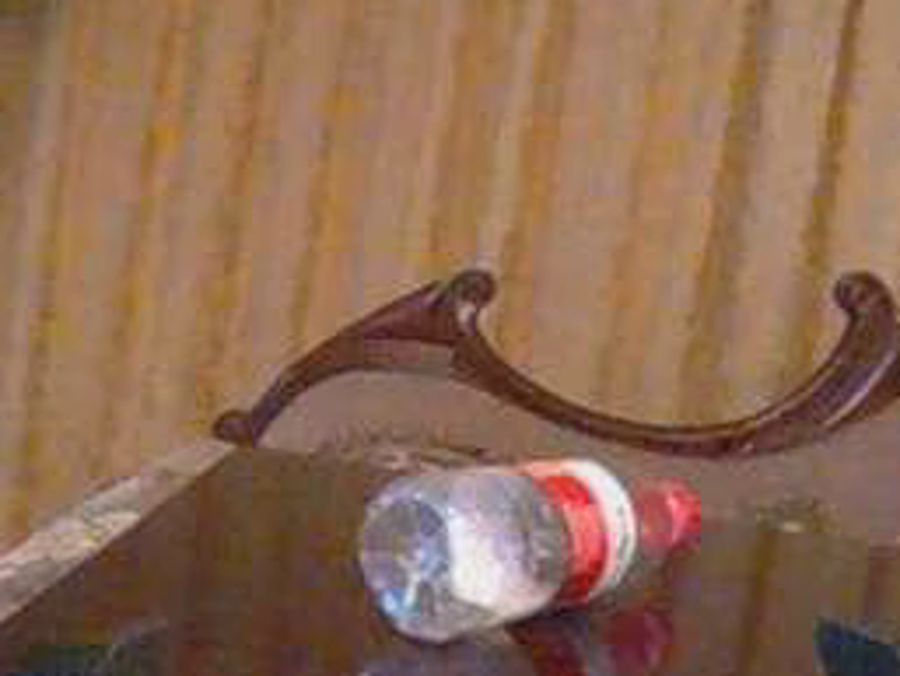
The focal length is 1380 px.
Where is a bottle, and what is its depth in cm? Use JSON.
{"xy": [471, 551], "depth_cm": 51.9}
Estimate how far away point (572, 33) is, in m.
2.46
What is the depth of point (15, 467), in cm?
253.7
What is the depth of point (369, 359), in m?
1.99
